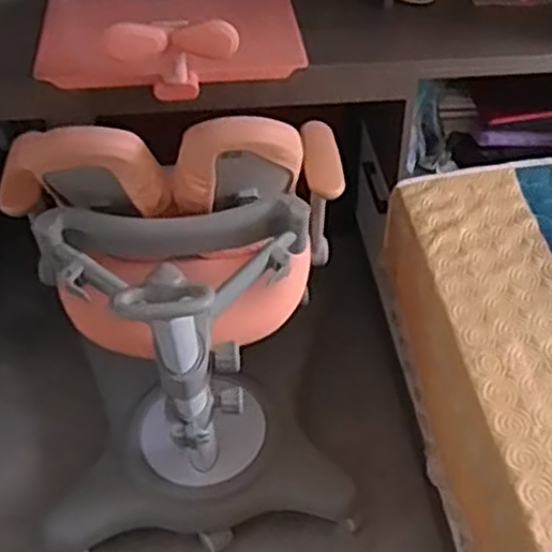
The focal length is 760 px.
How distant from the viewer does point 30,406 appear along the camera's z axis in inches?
64.59

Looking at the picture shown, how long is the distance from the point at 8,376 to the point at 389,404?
0.817 m

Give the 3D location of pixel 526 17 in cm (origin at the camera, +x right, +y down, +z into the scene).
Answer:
(53.4, -54.9, 153.6)

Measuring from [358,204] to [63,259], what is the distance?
0.863m

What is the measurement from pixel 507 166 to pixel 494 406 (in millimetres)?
621

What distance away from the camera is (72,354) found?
1677mm

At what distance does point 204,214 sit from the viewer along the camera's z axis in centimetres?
118.3

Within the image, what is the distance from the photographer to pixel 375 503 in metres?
1.511

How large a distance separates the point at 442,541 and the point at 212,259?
697 millimetres

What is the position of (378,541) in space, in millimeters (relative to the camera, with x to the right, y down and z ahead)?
(204, 514, 1465)

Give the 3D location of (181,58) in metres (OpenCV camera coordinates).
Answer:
(-0.149, -0.358, 1.260)

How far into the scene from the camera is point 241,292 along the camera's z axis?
1.182 metres

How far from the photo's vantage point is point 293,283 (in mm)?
1301

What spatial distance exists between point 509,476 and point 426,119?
818 mm

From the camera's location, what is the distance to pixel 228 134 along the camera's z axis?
3.484 feet

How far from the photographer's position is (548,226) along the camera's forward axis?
1424 mm

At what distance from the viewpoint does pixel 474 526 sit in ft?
3.989
